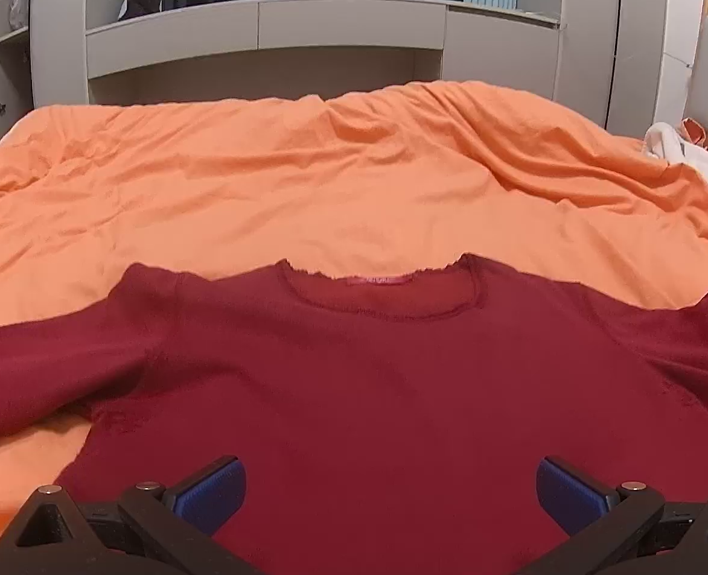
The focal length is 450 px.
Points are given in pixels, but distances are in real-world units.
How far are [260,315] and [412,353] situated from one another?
111mm

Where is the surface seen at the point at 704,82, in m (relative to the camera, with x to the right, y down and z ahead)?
(1.087, -0.721, 1.019)

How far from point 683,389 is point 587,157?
55.6cm

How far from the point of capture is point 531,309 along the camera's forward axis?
0.350 meters

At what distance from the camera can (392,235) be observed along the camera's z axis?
0.485 metres

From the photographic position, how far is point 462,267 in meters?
0.417

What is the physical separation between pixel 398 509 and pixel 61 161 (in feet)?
3.434

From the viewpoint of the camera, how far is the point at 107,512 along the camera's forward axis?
0.082 m

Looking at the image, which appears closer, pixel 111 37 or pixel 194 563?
pixel 194 563

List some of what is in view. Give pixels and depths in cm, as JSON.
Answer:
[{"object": "spread dark red sweater", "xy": [386, 370], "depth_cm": 26.8}, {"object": "bed", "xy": [326, 177], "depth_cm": 68.3}]

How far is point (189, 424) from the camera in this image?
24.2cm

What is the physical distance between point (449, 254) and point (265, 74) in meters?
1.497

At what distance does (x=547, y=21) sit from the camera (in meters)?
1.442

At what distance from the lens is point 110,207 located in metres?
0.627

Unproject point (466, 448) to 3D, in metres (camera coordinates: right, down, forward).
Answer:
(0.057, 0.082, 0.217)

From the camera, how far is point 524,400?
0.245m

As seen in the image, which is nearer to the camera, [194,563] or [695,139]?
[194,563]

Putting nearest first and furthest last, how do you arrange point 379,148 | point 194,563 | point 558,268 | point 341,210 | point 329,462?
point 194,563 → point 329,462 → point 558,268 → point 341,210 → point 379,148
